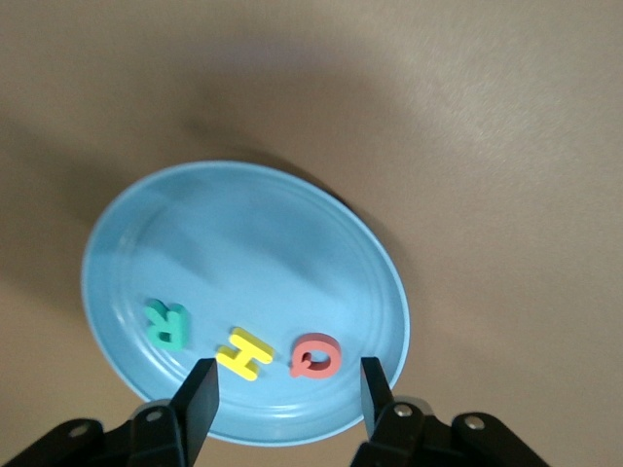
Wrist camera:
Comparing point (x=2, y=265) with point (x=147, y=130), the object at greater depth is point (x=2, y=265).
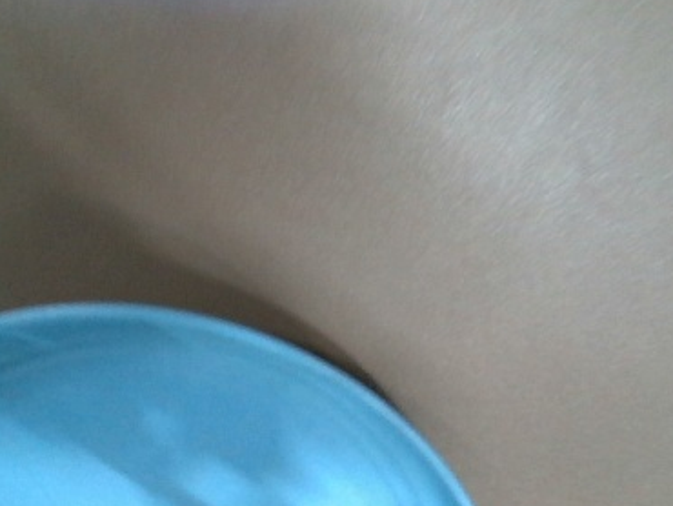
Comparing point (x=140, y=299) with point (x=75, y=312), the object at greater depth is point (x=140, y=299).
